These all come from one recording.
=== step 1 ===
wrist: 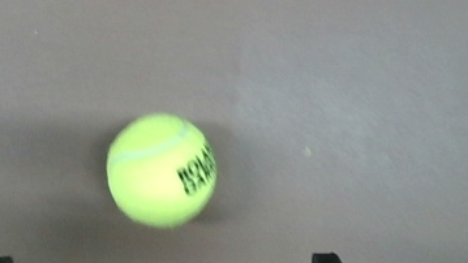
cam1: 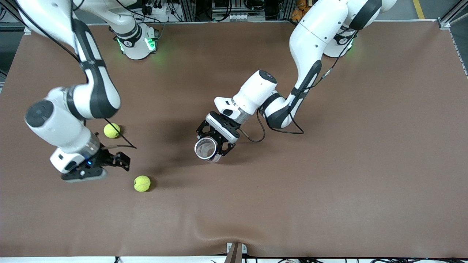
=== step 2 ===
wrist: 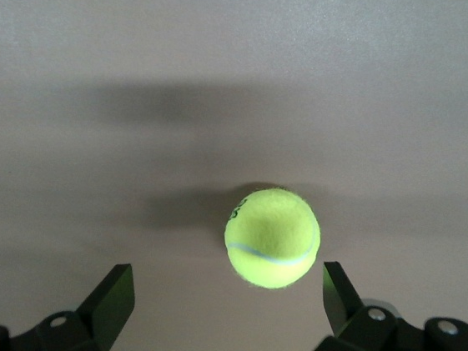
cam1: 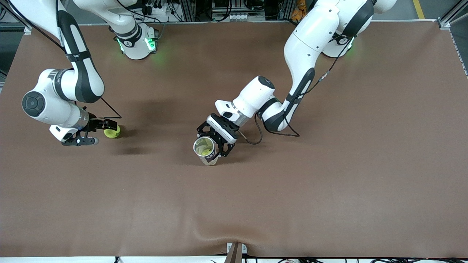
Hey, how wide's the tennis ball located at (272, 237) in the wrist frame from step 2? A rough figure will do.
Approximately 69 mm.
